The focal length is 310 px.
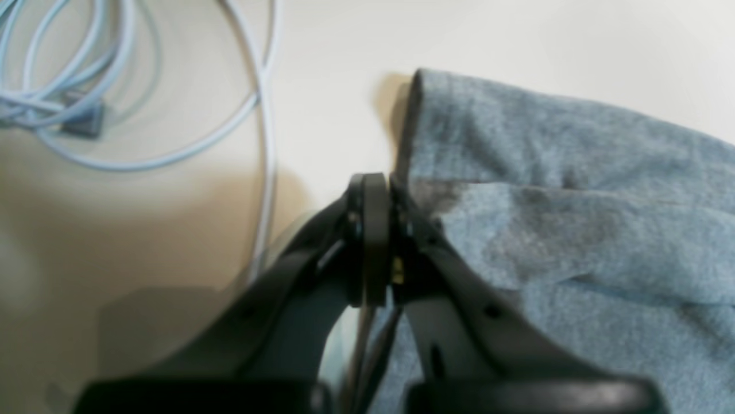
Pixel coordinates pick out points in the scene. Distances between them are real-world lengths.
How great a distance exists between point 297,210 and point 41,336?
127 mm

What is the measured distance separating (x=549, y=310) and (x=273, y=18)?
197mm

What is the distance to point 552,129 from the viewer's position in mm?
148

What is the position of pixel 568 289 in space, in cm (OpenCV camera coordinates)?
(9.5, 3.9, 15.1)

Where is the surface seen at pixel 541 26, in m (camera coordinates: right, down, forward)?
(0.087, -0.096, 0.161)

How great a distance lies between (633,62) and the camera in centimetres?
16.3

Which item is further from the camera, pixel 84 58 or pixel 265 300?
pixel 84 58

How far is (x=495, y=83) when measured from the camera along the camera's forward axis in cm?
14.5

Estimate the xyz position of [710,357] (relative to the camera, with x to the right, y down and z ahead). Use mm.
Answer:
(174, 76, 157)

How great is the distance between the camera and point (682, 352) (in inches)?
6.15

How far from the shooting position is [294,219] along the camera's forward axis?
0.147 m

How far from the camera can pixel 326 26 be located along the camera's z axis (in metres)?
0.154

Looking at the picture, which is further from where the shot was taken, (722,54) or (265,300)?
(722,54)

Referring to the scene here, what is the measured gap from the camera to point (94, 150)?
14.3cm

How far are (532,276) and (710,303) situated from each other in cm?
9.6

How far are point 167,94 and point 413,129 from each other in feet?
0.386

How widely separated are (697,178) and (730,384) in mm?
109

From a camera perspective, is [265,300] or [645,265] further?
[645,265]

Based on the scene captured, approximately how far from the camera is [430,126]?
0.473 ft

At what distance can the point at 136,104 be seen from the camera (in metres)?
0.146

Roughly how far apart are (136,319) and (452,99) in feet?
0.571
